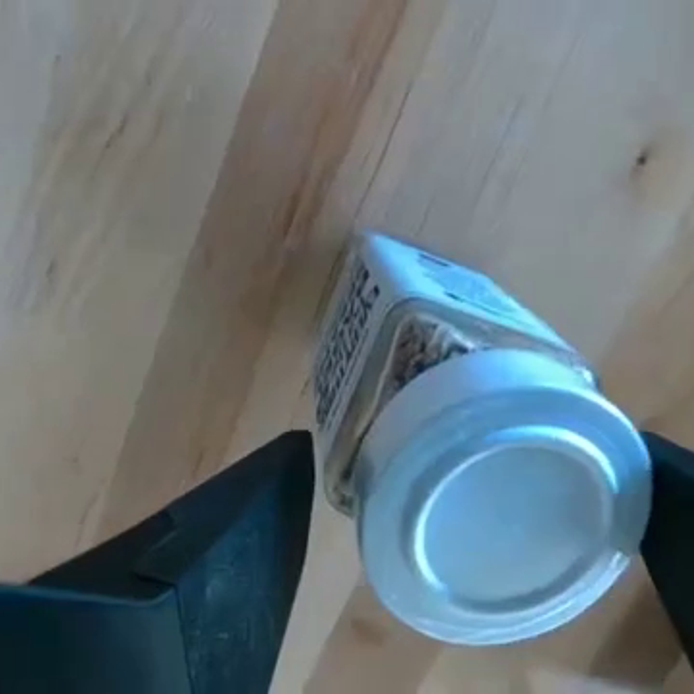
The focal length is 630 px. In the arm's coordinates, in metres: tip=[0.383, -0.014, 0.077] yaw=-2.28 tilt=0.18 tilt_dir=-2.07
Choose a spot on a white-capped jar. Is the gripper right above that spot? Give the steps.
White-capped jar: pixel (484, 461)
Where the gripper would land: (473, 456)
Offset right in the picture ~ -0.005 m
Offset up in the picture ~ 0.010 m
Picture right, in the arm's axes = (cos(yaw), sin(yaw)) = (cos(-2.28), sin(-2.28)) = (-0.651, -0.759)
Picture up, in the arm's axes = (-sin(yaw), cos(yaw)) = (0.759, -0.651)
Move = offset right * picture right + offset up * picture up = -0.005 * (-0.651, -0.759) + 0.010 * (0.759, -0.651) = (0.011, -0.003) m
New position = tip + move = (0.383, -0.014) + (0.011, -0.003) = (0.394, -0.017) m
Distance to move = sqrt(0.011**2 + (-0.003)**2) = 0.011 m
Lined up (within 0.02 m)? 0.011 < 0.02, so yes
